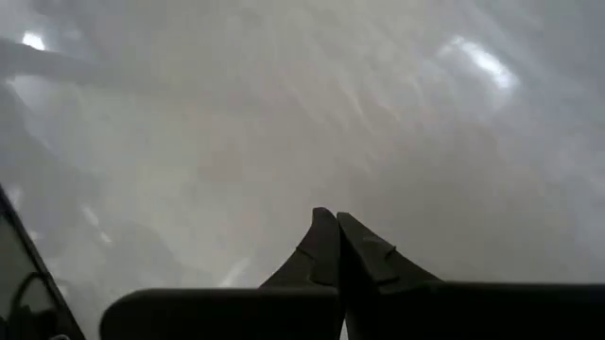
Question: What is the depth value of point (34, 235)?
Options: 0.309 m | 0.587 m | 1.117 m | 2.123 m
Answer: 0.309 m

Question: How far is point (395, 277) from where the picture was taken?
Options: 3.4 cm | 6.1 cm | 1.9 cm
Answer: 6.1 cm

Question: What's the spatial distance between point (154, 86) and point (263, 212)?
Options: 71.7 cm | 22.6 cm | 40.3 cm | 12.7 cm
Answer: 12.7 cm

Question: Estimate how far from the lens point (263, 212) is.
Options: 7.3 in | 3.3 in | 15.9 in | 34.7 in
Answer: 7.3 in

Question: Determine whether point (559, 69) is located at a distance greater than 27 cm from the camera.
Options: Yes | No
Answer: No

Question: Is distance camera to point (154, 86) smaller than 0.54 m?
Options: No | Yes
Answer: Yes

